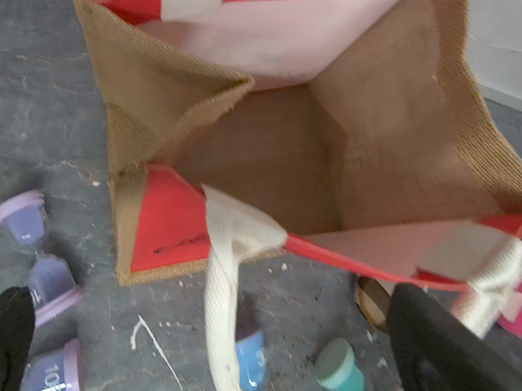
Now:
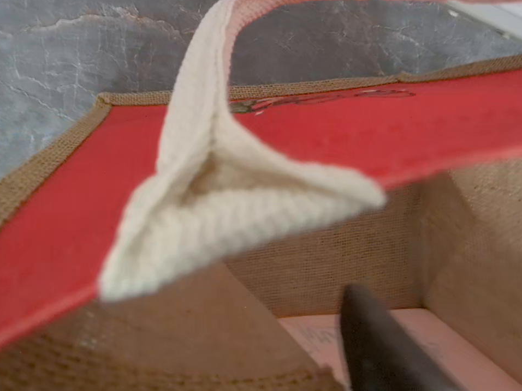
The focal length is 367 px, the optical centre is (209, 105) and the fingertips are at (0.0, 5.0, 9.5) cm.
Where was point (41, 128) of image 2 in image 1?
[72, 120]
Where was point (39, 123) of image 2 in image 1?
[70, 117]
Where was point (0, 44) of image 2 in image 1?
[43, 68]
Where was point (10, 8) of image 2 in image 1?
[50, 46]
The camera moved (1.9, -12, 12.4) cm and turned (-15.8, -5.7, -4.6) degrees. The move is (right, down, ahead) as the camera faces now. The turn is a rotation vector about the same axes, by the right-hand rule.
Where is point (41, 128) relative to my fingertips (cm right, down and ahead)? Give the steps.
In image 1: (72, 120)
Lens distortion: small
Without the rotation = (72, 120) rotated by (15.8, 5.7, 4.6) degrees = (112, 9)
Parallax in y = 9 - 128 = -119 px
Pixels from centre = 9 - 105 = -96 px
Depth = (focal length * move down - pixels from centre * move ahead) / parallax = (367 * (-12) - (-96) * 12.4) / (-119) = (-4404 - (-1190.4)) / (-119) = -3213.6 / (-119) = 27.0 cm
Right of the camera = (x - centre x) * depth / focal length = (41 - 209) * 27.0 / 367 = -12.4 cm
Down from the camera = (y - centre y) * depth / focal length = (128 - 105) * 27.0 / 367 = 1.7 cm
Offset = (right, down, depth) - fingertips = (-12.4, 1.7, 27.0) - (0.0, 5.0, 9.5) = (-12.4, -3.3, 17.5) cm
Would closing now pinch that exact spot? no
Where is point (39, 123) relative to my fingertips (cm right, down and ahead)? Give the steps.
In image 1: (70, 117)
Lens distortion: small
Without the rotation = (70, 117) rotated by (15.8, 5.7, 4.6) degrees = (110, 5)
Parallax in y = 5 - 123 = -118 px
Pixels from centre = 5 - 105 = -100 px
Depth = (focal length * move down - pixels from centre * move ahead) / parallax = (367 * (-12) - (-100) * 12.4) / (-118) = (-4404 - (-1240)) / (-118) = -3164 / (-118) = 26.8 cm
Right of the camera = (x - centre x) * depth / focal length = (39 - 209) * 26.8 / 367 = -12.4 cm
Down from the camera = (y - centre y) * depth / focal length = (123 - 105) * 26.8 / 367 = 1.3 cm
Offset = (right, down, depth) - fingertips = (-12.4, 1.3, 26.8) - (0.0, 5.0, 9.5) = (-12.4, -3.7, 17.3) cm
Would closing now pinch that exact spot? no
